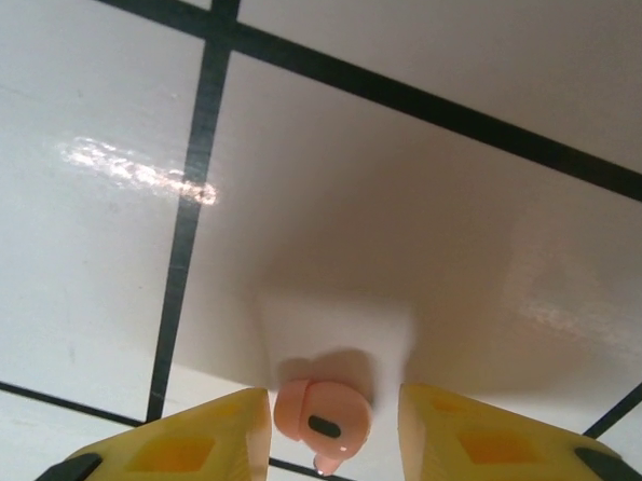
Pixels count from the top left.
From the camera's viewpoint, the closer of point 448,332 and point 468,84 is point 468,84.
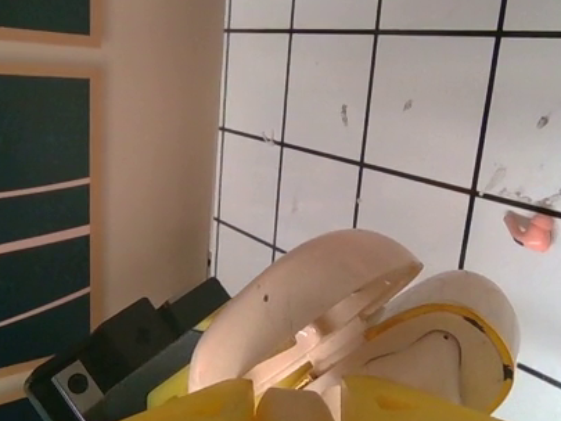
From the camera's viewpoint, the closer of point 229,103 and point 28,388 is point 28,388.
